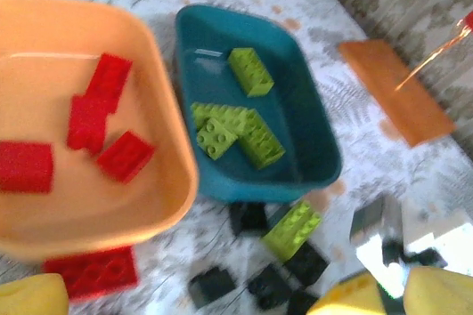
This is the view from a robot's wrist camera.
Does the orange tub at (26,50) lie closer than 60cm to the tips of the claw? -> Yes.
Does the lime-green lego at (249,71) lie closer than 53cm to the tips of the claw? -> Yes.
